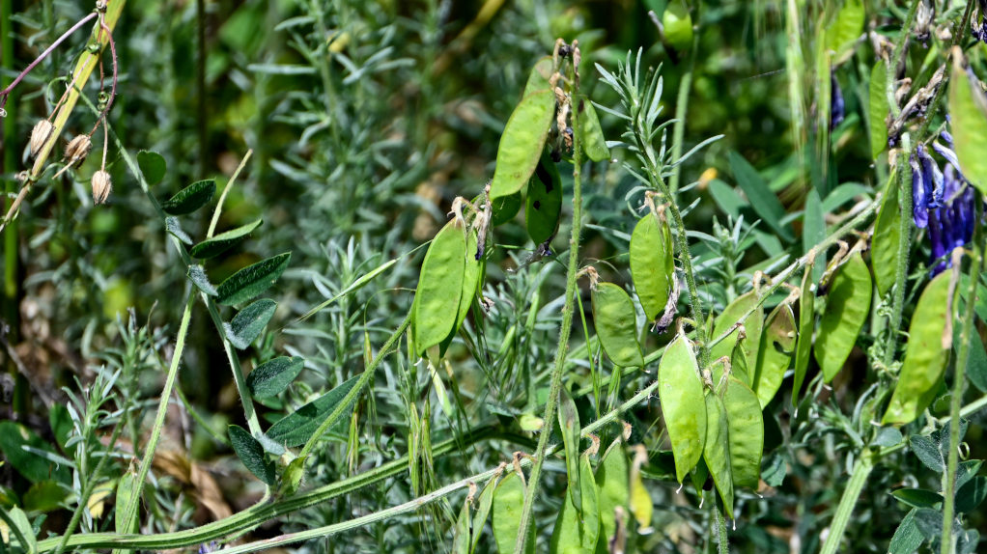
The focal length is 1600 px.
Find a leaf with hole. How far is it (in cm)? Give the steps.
Location: (252, 281)
Endpoints: (218, 301), (289, 257)
Size in the image = √((289 − 218)² + (301 − 257)²) = 84 px
Real size ≈ 1.8 cm
Depth = focal length × real size ÷ size in the image = 1600 × 1.8 ÷ 84 = 34.3 cm
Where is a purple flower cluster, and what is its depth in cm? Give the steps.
Location: (942, 203)
Endpoints: (933, 143), (946, 268)
Size in the image = √((946 − 933)² + (268 − 143)²) = 126 px
Real size ≈ 2.9 cm
Depth = focal length × real size ÷ size in the image = 1600 × 2.9 ÷ 126 = 36.8 cm
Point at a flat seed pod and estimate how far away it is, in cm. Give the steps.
Location: (922, 355)
Endpoints: (904, 422), (944, 271)
Size in the image = √((944 − 904)² + (422 − 271)²) = 156 px
Real size ≈ 2.9 cm
Depth = focal length × real size ÷ size in the image = 1600 × 2.9 ÷ 156 = 29.7 cm
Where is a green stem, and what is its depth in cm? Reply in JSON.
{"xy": [552, 390], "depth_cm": 30.3}
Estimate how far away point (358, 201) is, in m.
0.490
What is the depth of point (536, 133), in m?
0.306
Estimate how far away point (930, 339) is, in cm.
29.1
